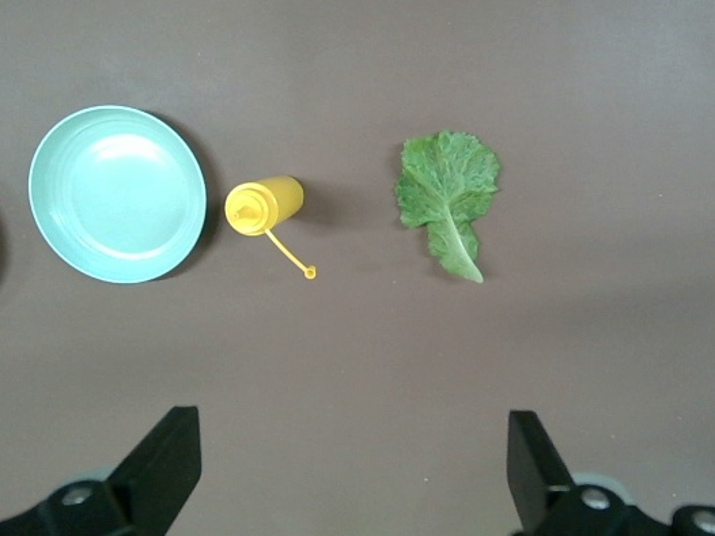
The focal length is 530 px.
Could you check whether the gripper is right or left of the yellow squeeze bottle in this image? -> Right
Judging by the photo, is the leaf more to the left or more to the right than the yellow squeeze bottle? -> Right
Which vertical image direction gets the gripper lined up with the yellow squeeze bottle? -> Up
